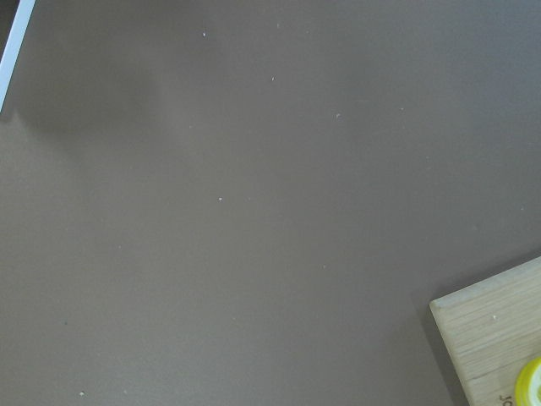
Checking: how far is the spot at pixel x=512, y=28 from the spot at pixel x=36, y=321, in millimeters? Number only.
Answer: 449
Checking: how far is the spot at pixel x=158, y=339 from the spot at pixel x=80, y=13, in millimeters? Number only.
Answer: 271
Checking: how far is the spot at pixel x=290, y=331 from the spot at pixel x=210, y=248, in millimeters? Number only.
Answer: 94
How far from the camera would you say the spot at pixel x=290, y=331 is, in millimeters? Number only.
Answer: 320
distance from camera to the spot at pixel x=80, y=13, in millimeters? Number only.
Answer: 313
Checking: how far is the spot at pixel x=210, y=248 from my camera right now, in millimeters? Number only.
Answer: 319
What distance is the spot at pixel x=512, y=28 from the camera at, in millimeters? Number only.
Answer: 302
